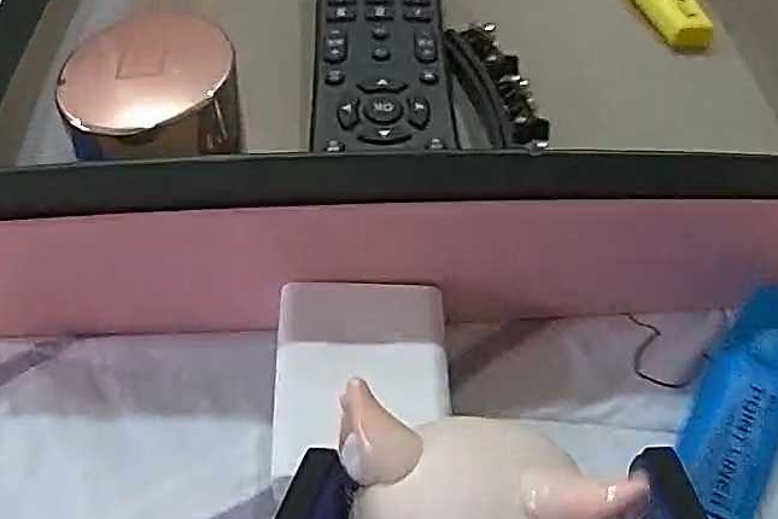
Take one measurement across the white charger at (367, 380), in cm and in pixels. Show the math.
Actual size ≈ 3.9 cm
Edges: (274, 380), (449, 380)
Apparent size = 449 − 274 = 175 px
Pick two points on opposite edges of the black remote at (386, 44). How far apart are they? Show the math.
Actual size ≈ 4.1 cm
Edges: (315, 44), (443, 44)
Apparent size = 443 − 315 = 128 px
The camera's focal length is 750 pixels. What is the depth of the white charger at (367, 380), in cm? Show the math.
Depth = focal length × actual size / apparent size = 750 × 3.9 / 175 = 16.7 cm
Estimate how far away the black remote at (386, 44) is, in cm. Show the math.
Depth = focal length × actual size / apparent size = 750 × 4.1 / 128 = 24.0 cm
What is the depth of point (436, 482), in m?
0.095
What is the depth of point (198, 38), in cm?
16.9
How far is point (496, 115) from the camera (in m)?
0.225
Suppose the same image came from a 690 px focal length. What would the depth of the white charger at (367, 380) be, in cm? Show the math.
Depth = focal length × actual size / apparent size = 690 × 3.9 / 175 = 15.4 cm
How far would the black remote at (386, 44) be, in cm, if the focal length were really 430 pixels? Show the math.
Depth = focal length × actual size / apparent size = 430 × 4.1 / 128 = 13.8 cm
